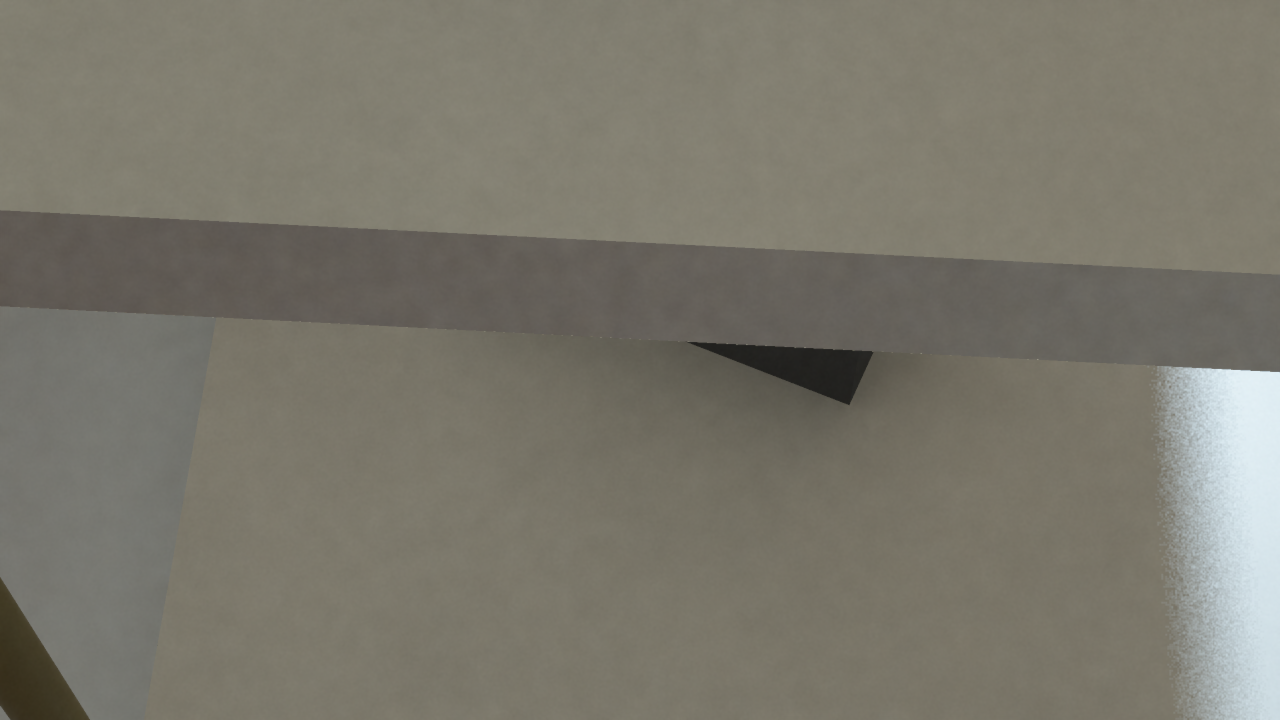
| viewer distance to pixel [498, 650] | 37.3 centimeters |
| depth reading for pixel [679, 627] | 37.6 centimeters |
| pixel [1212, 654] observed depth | 37.3 centimeters |
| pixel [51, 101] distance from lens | 20.0 centimeters |
